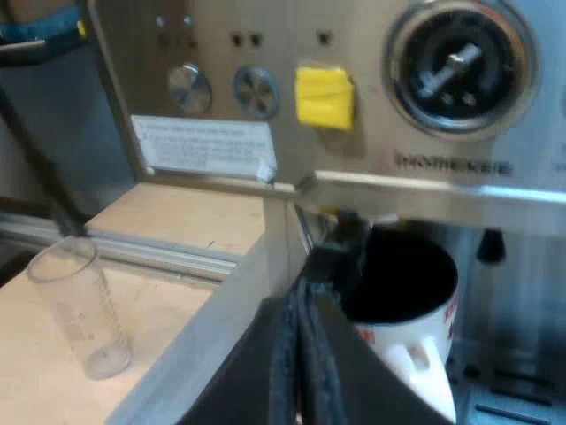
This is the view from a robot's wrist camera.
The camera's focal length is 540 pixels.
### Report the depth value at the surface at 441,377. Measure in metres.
0.26 metres

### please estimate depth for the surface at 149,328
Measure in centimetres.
53 centimetres

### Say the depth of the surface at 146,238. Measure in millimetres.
666 millimetres

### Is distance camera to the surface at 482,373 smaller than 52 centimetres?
yes

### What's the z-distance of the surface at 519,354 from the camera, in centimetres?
37 centimetres

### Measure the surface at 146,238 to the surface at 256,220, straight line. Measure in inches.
5 inches

